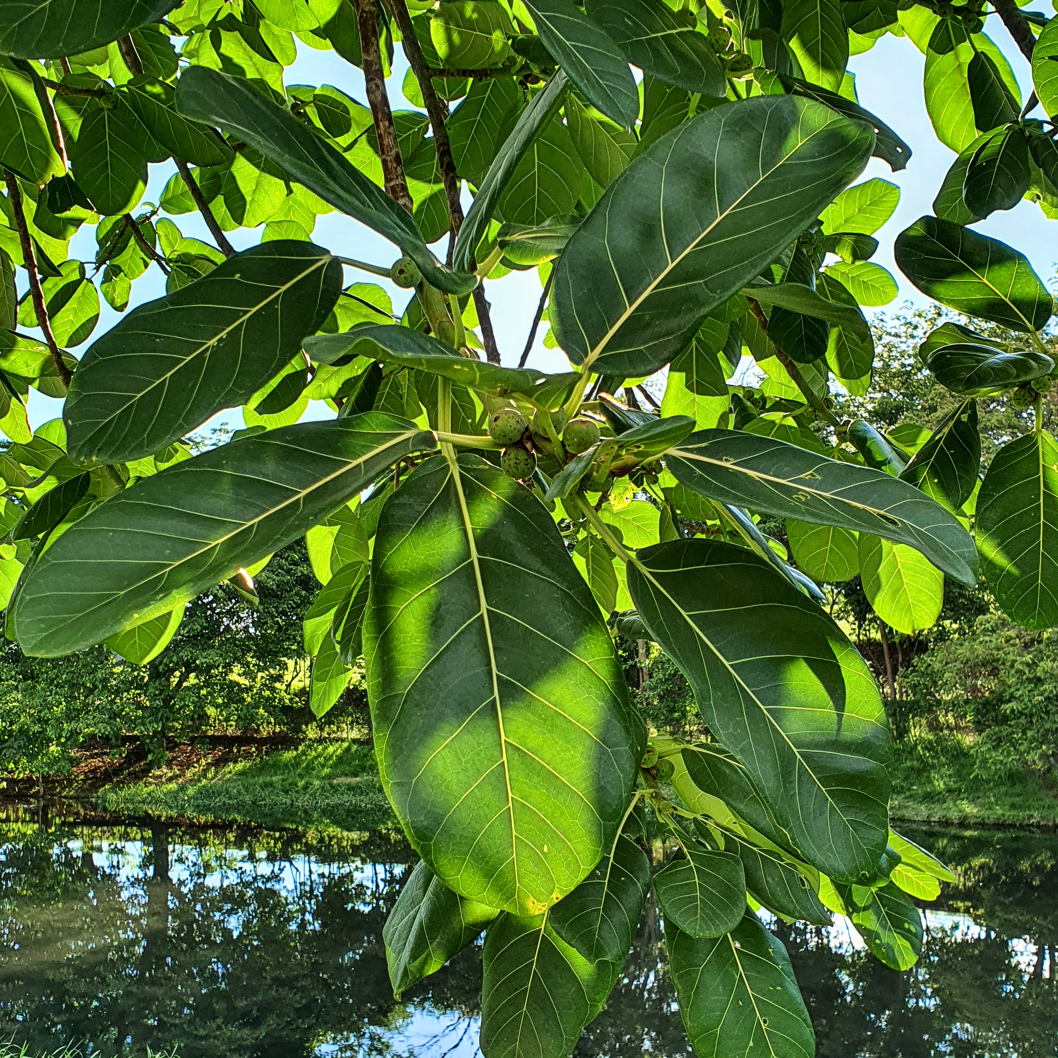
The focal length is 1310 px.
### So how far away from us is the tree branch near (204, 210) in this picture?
87.4 centimetres

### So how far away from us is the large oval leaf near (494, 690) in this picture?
49.5 centimetres

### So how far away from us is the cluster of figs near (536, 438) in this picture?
51.7 centimetres

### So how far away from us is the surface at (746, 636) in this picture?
51.6 centimetres

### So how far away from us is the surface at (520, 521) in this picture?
51.4 centimetres

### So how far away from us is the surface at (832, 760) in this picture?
51.1 centimetres

